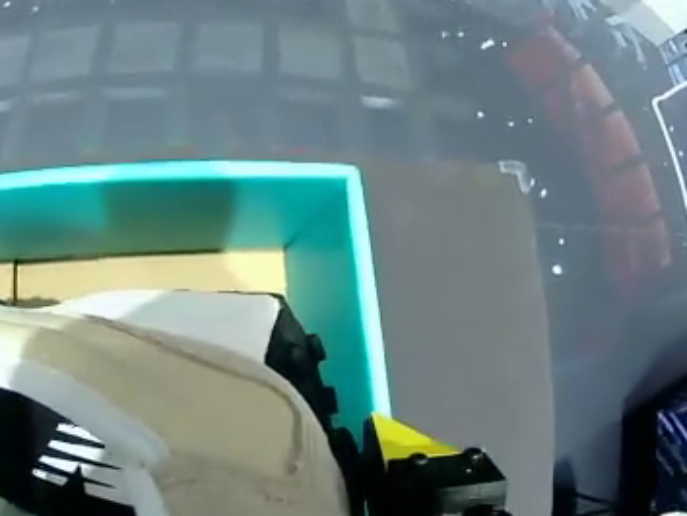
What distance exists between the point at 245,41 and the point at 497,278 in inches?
13.49

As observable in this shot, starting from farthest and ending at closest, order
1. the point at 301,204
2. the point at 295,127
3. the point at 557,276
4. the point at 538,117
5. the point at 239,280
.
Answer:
the point at 538,117 → the point at 557,276 → the point at 295,127 → the point at 239,280 → the point at 301,204

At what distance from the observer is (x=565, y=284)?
449 millimetres

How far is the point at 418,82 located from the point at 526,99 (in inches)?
7.11

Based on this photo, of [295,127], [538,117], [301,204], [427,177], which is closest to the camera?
[301,204]

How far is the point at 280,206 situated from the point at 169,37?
249 millimetres

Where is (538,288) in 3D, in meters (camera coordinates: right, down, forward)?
(0.214, 0.032, 0.415)

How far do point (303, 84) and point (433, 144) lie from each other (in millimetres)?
143

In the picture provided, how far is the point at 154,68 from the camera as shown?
1.036ft

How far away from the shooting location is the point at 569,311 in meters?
0.452

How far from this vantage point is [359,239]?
0.190 m

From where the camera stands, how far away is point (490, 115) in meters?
0.448

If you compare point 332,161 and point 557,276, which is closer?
point 332,161

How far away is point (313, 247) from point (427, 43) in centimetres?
33.8

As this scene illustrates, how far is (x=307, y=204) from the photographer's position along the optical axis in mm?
221

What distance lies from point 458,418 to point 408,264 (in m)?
0.150

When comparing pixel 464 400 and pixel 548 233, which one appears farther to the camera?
pixel 548 233

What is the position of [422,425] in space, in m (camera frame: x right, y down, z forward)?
(0.069, 0.146, 0.335)

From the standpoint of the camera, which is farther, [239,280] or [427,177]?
[427,177]

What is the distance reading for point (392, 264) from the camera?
0.357 meters

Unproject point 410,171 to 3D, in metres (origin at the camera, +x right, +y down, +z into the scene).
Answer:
(0.064, -0.083, 0.386)

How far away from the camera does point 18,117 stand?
0.261 m

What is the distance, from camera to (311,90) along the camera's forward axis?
1.203 ft
